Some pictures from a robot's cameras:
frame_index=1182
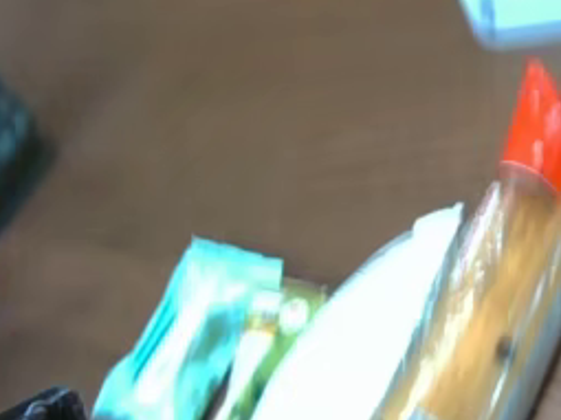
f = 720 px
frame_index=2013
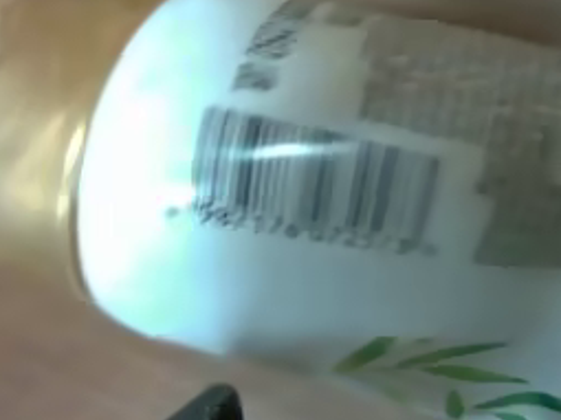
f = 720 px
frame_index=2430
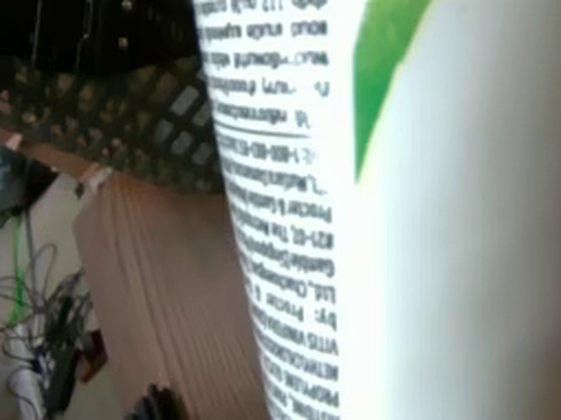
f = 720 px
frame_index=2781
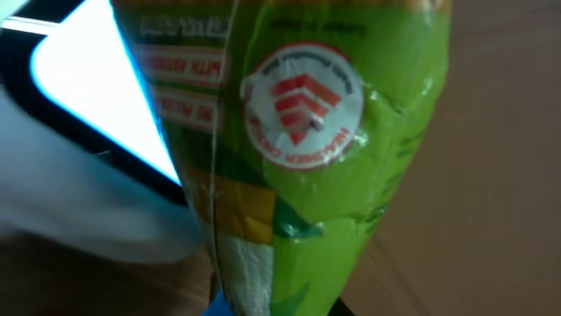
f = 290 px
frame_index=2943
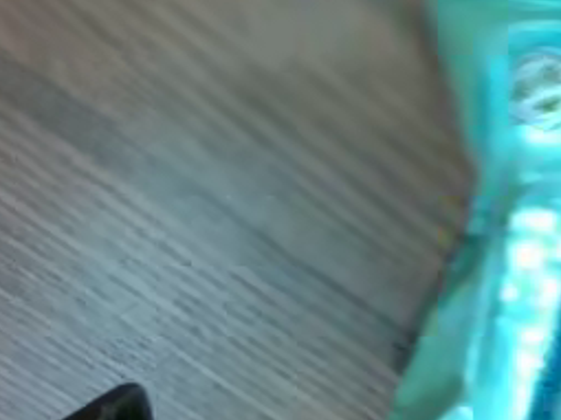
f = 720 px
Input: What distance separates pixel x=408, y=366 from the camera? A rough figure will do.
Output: 18 centimeters
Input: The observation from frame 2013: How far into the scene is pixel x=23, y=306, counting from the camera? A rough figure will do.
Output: 15 centimeters
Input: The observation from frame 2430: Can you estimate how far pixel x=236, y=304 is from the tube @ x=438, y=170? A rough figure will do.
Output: 63 centimeters
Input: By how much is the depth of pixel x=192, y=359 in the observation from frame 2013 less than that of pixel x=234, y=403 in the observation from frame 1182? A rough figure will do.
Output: 24 centimeters
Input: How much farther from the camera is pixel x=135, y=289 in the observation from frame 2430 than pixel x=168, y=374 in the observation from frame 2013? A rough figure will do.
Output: 68 centimeters
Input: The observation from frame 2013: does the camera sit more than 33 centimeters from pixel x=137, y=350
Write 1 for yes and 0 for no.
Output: 0
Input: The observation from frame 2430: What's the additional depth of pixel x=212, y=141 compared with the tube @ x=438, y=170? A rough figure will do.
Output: 63 centimeters
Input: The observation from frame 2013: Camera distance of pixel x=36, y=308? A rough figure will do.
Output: 15 centimeters
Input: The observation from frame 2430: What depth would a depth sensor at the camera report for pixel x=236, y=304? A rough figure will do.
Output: 67 centimeters
